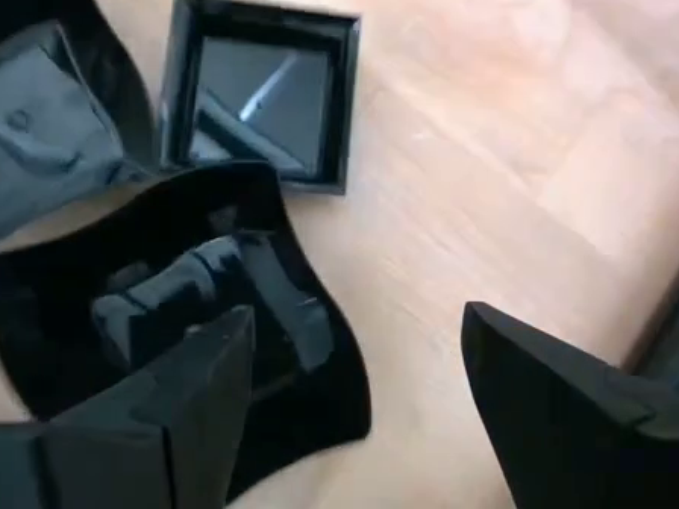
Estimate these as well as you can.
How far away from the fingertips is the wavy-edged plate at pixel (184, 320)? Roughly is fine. I estimate 7 cm.
